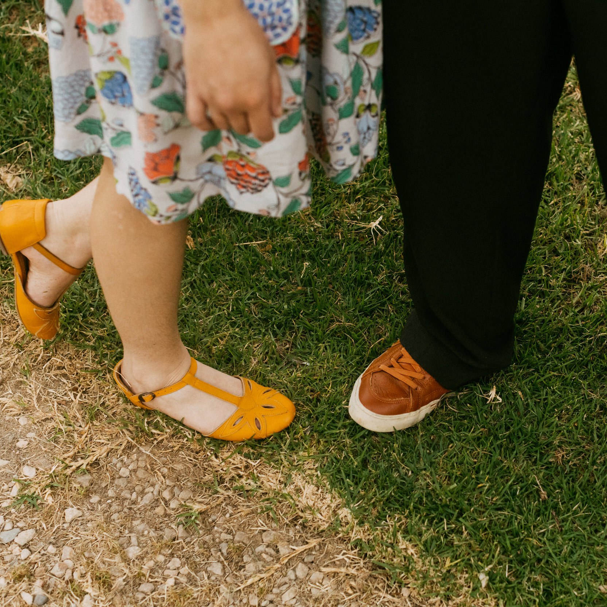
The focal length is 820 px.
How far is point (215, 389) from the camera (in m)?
1.064
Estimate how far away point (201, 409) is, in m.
1.056
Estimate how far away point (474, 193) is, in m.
0.854
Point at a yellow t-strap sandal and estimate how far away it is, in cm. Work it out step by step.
Location: (244, 420)
Opposite edges: (114, 379), (293, 418)
Span in pixels = sqrt((293 - 114)**2 + (418 - 379)**2) = 183 px
Actual span ~ 24.0 cm
Distance = focal length * actual span / span in pixels = 820 * 24.0 / 183 = 107.5 cm
